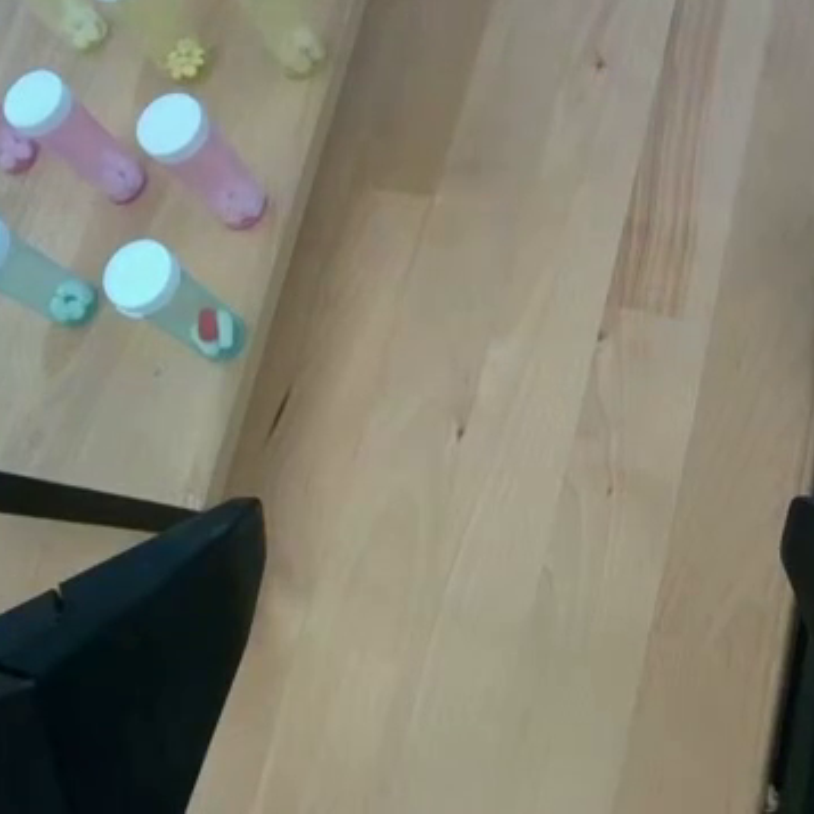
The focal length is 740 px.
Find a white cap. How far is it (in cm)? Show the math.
Pixel: (142, 270)
Endpoints: (114, 305), (167, 252)
Size in the image = sqrt((167 - 114)^2 + (305 - 252)^2) = 75 px
Physical size ≈ 2.6 cm
Distance = focal length * physical size / size in the image = 740 * 2.6 / 75 = 25.7 cm
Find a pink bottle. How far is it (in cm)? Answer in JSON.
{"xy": [46, 115], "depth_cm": 28.9}
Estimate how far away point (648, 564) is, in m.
0.30
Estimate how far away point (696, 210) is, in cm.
34.0
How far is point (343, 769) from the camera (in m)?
0.30
